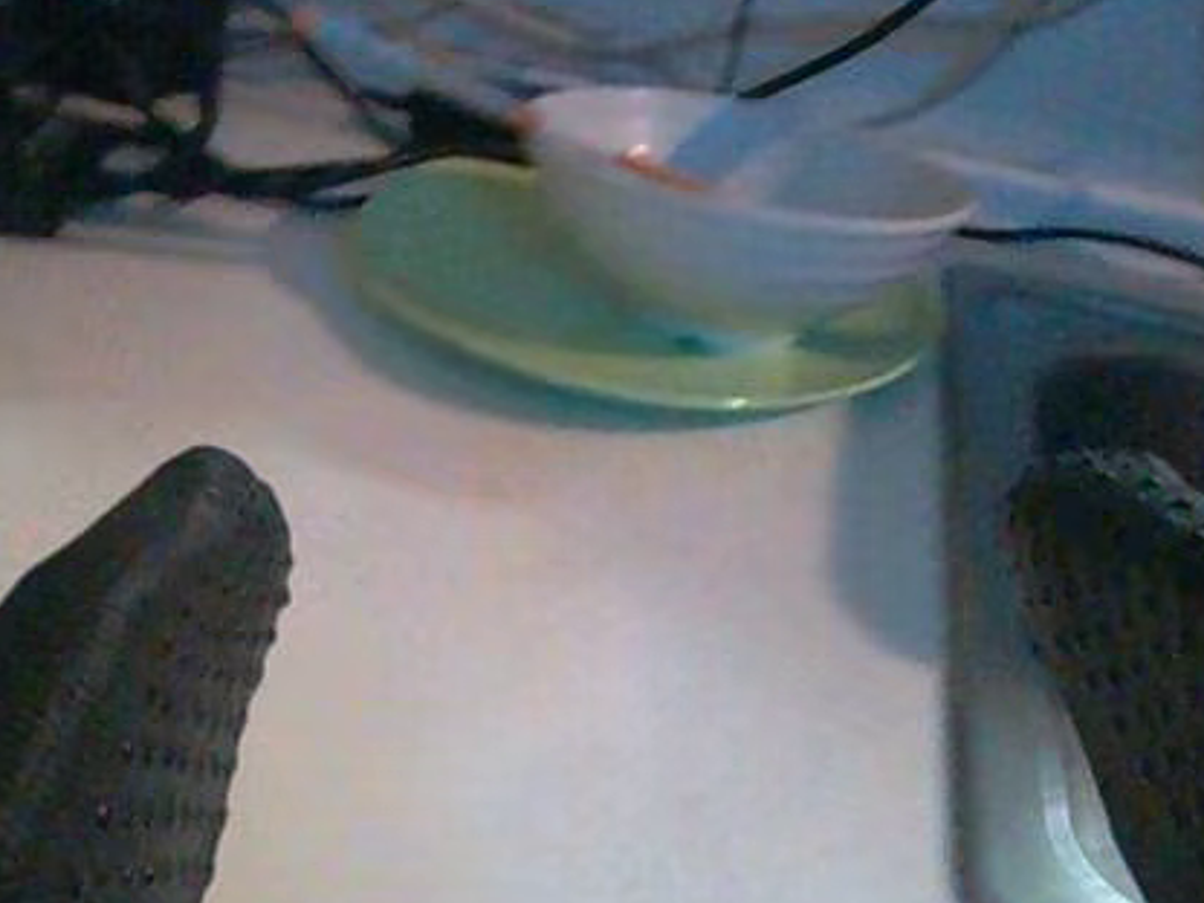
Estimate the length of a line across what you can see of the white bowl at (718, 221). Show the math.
Physical size ~ 12.6 cm
Edge pixels: (539, 174), (917, 274)
Size in the image = sqrt((917 - 539)**2 + (274 - 174)**2) = 391 px
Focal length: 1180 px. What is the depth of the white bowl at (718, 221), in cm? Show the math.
Distance = focal length * physical size / size in the image = 1180 * 12.6 / 391 = 38.0 cm
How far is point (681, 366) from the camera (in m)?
0.392
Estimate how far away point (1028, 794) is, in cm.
24.4
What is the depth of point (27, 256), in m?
0.416
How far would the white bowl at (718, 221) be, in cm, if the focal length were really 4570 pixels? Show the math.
Distance = focal length * physical size / size in the image = 4570 * 12.6 / 391 = 147.3 cm
